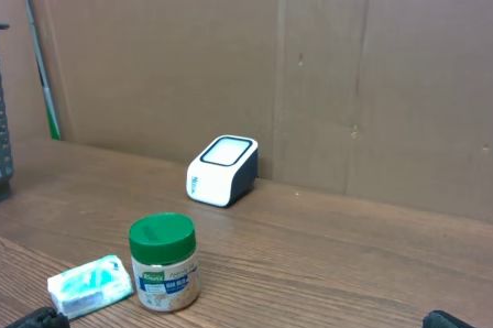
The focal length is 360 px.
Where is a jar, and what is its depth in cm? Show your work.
Location: (162, 232)
Edge pixels: (159, 213), (170, 311)
Size in pixels = √((170 - 159)² + (311 - 213)²) = 99 px
True size ≈ 10.1 cm
Depth = focal length · true size / size in pixels = 360 · 10.1 / 99 = 36.7 cm
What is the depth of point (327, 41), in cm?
57.6
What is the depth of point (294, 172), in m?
0.686
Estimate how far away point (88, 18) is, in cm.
82.7
